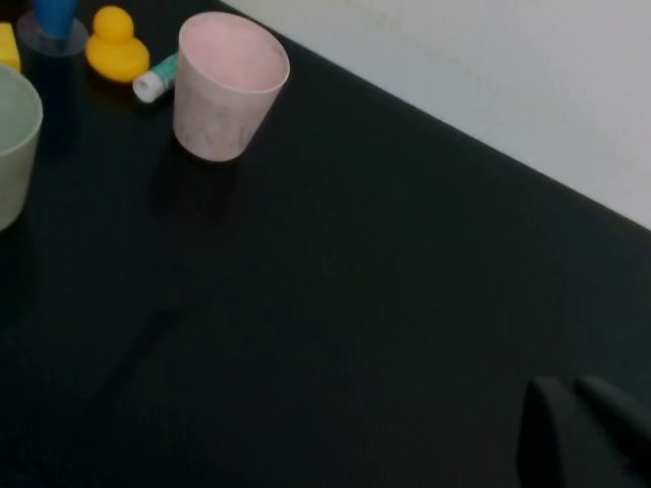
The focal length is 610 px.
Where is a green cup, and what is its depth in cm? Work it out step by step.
Position in the image: (21, 107)
Edge pixels: (21, 75), (21, 211)
Size in pixels = 211 − 75 = 136 px
True size ≈ 8.8 cm
Distance = focal length × true size / size in pixels = 610 × 8.8 / 136 = 39.5 cm
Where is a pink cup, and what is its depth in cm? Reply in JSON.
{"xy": [234, 65], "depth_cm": 49.1}
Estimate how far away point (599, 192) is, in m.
0.68
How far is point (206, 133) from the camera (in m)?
0.46
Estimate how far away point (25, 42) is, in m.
0.48
